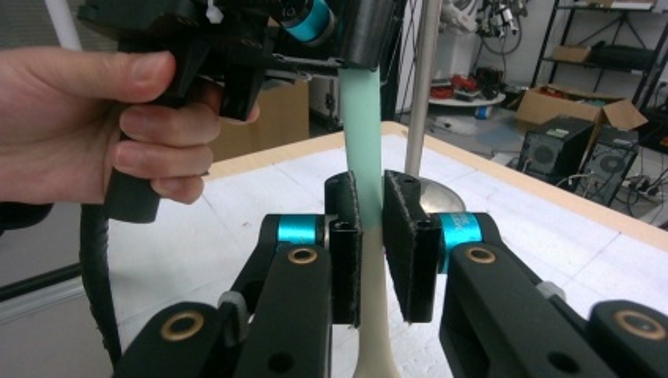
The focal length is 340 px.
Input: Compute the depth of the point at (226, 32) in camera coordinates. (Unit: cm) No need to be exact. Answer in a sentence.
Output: The z-distance from the camera to the point at (226, 32) is 13 centimeters.
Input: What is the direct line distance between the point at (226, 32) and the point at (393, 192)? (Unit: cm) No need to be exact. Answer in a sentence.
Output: Measured point to point, the point at (226, 32) and the point at (393, 192) are 9 centimeters apart.
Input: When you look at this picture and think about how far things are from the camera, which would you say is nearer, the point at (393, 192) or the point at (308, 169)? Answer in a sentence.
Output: The point at (393, 192) and the point at (308, 169) differ in depth, and the closer of them is the point at (393, 192).
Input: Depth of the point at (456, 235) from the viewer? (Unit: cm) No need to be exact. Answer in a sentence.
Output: The depth of the point at (456, 235) is 8 centimeters.
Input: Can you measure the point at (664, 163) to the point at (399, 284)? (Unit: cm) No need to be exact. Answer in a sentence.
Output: Measured point to point, the point at (664, 163) and the point at (399, 284) are 285 centimeters apart.
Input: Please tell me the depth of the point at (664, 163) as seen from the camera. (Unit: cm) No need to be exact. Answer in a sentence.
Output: The point at (664, 163) sits 210 centimeters from the camera.
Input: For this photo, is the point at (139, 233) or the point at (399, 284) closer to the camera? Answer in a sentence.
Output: In the comparison between the point at (139, 233) and the point at (399, 284), the closer to the camera is the point at (399, 284).
